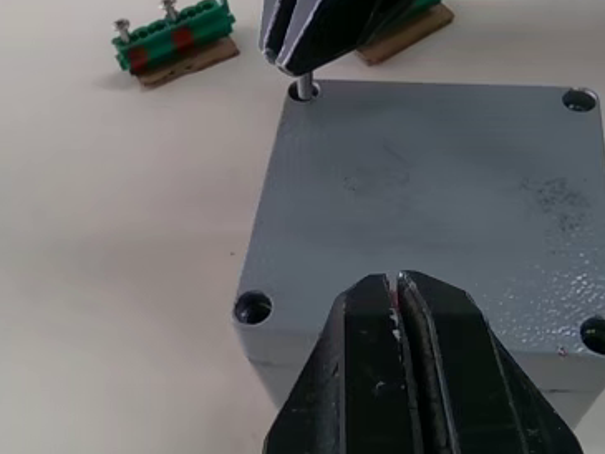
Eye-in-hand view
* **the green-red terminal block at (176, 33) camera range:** 26.3 centimeters.
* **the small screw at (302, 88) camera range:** 15.5 centimeters.
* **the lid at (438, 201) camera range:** 13.7 centimeters.
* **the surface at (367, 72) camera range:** 25.7 centimeters.
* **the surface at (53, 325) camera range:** 20.8 centimeters.
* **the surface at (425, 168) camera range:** 14.3 centimeters.
